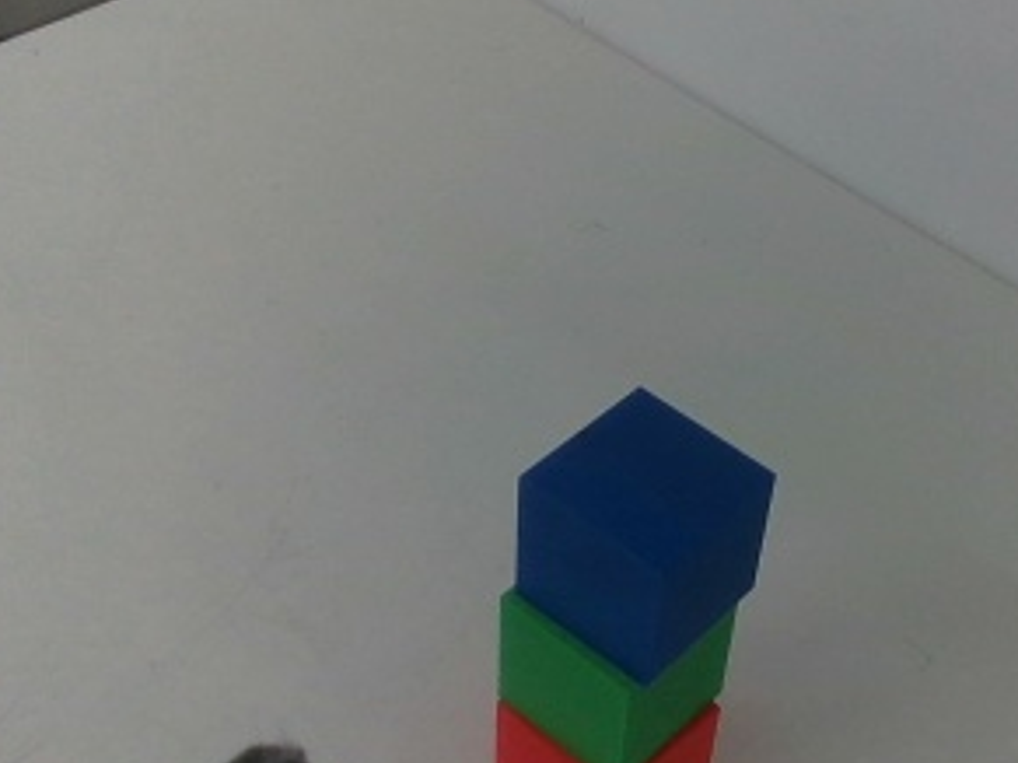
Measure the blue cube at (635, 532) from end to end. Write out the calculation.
True span ≈ 6.7 cm
Edge pixels: (564, 628), (709, 434)
Span in the image = sqrt((709 - 564)^2 + (628 - 434)^2) = 242 px
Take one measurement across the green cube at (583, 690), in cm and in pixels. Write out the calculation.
True span ≈ 6.2 cm
Edge pixels: (502, 684), (707, 701)
Span in the image = sqrt((707 - 502)^2 + (701 - 684)^2) = 206 px
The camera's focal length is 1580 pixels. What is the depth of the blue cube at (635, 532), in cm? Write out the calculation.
Distance = focal length * true span / span in the image = 1580 * 6.7 / 242 = 43.7 cm
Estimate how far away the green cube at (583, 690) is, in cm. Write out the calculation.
Distance = focal length * true span / span in the image = 1580 * 6.2 / 206 = 47.6 cm
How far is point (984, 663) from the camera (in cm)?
60.1
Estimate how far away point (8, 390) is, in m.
0.633
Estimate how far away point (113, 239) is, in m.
0.700
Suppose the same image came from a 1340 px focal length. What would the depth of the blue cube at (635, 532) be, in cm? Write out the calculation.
Distance = focal length * true span / span in the image = 1340 * 6.7 / 242 = 37.1 cm
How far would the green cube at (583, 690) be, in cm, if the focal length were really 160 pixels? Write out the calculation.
Distance = focal length * true span / span in the image = 160 * 6.2 / 206 = 4.8 cm
